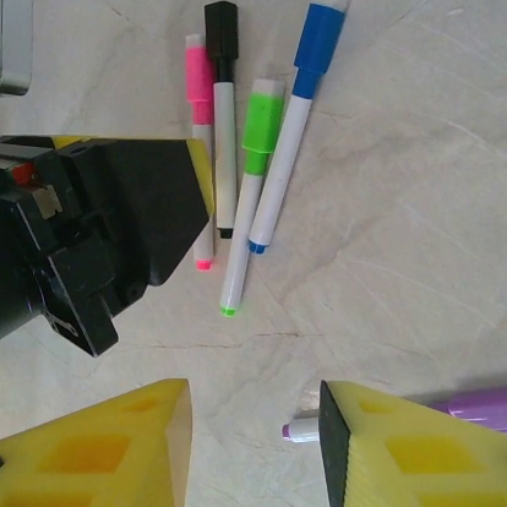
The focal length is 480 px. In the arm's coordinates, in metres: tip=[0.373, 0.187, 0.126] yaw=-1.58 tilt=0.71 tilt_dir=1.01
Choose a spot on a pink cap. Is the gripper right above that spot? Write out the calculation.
Pink cap: at (199, 65)
Where the gripper would land: (431, 287)
Gap right in the picture ≈ -0.103 m
Gap up in the picture ≈ 0.093 m
Picture right, in the arm's axes = (cos(yaw), sin(yaw)) = (cos(-1.58), sin(-1.58)) = (-0.009, -1.000)
Picture up, in the arm's axes = (-sin(yaw), cos(yaw)) = (1.000, -0.009)
Move = gap right × picture right + gap up × picture up = -0.103 × (-0.009, -1.000) + 0.093 × (1.000, -0.009) = (0.094, 0.102) m
Target = tip + move = (0.373, 0.187) + (0.094, 0.102) = (0.467, 0.289) m
Distance to move = √(0.094² + 0.102²) = 0.139 m
Lined up (within 0.02 m)? 0.139 ≥ 0.02, so no
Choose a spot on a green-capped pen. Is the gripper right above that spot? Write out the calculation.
Green-capped pen: at (267, 99)
Where the gripper would land: (431, 287)
Gap right in the picture ≈ -0.066 m
Gap up in the picture ≈ 0.074 m
Picture right, in the arm's axes = (cos(yaw), sin(yaw)) = (cos(-1.58), sin(-1.58)) = (-0.009, -1.000)
Picture up, in the arm's axes = (-sin(yaw), cos(yaw)) = (1.000, -0.009)
Move = gap right × picture right + gap up × picture up = -0.066 × (-0.009, -1.000) + 0.074 × (1.000, -0.009) = (0.075, 0.065) m
Target = tip + move = (0.373, 0.187) + (0.075, 0.065) = (0.448, 0.252) m
Distance to move = √(0.075² + 0.065²) = 0.099 m
Lined up (within 0.02 m)? 0.099 ≥ 0.02, so no
